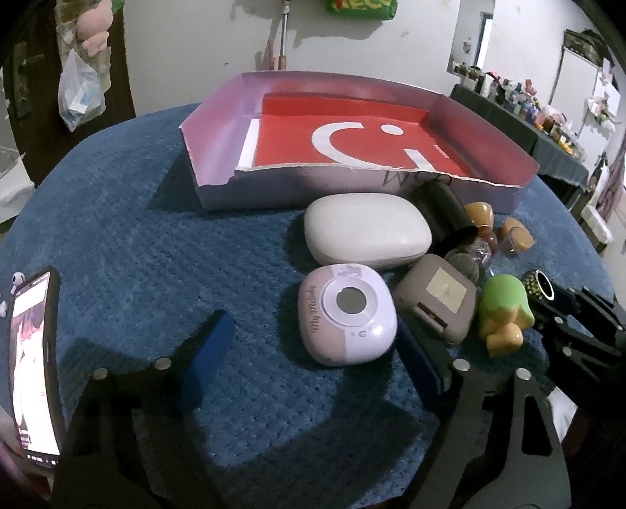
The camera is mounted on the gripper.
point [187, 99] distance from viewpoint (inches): 37.1
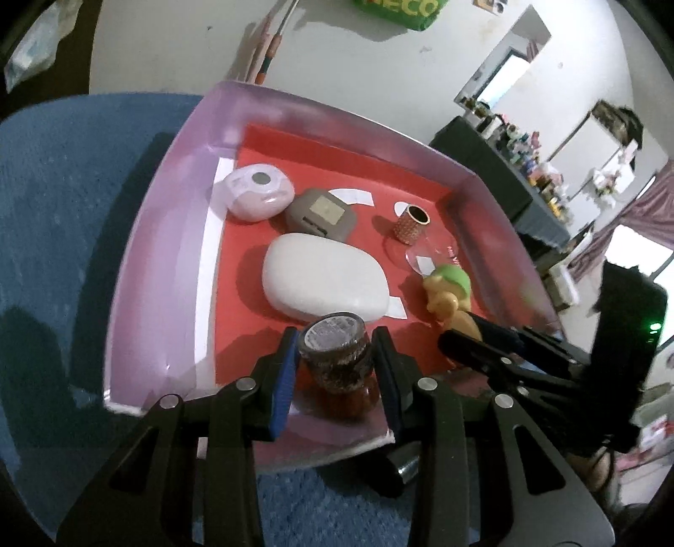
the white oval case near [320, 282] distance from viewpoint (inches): 5.5
